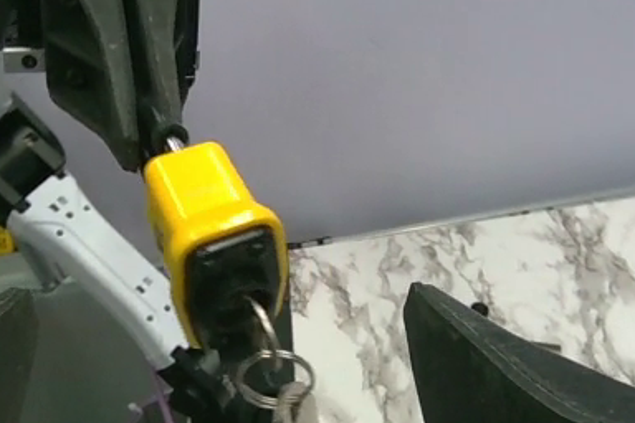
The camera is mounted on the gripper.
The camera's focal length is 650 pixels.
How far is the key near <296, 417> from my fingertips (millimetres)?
45 mm
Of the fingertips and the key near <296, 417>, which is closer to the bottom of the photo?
the key near <296, 417>
